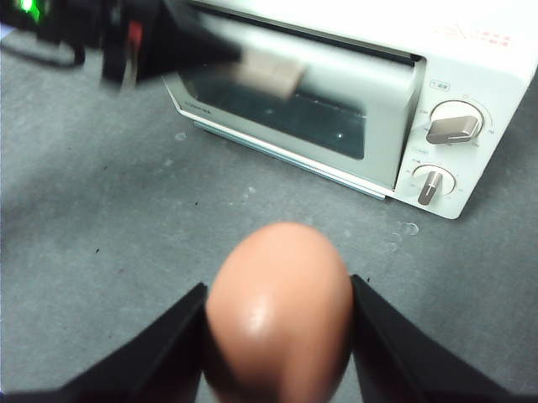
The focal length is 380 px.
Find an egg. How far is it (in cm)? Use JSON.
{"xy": [279, 306], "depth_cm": 9.0}
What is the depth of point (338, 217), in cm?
41.7
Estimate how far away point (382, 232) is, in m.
0.40
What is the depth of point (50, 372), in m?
0.36
